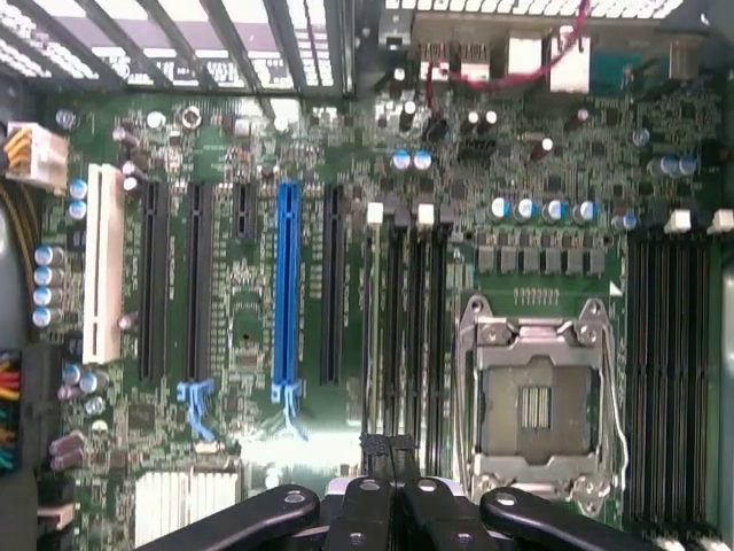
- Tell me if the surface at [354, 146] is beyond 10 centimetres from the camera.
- yes
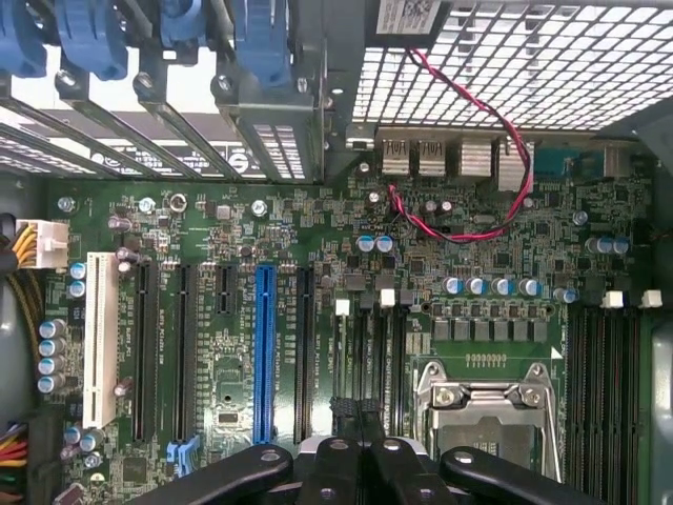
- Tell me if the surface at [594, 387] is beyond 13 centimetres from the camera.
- yes
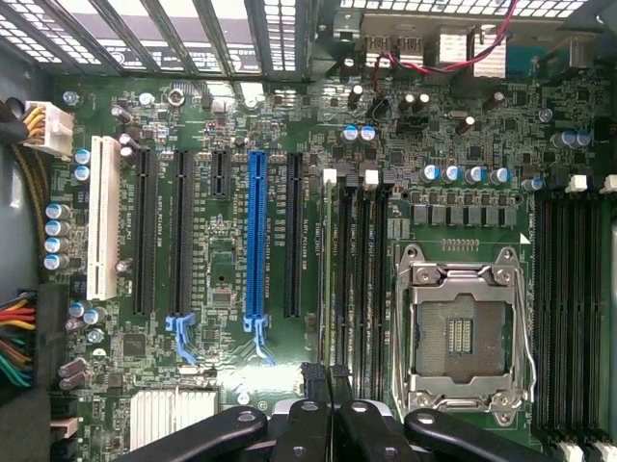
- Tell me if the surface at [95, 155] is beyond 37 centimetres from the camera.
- no
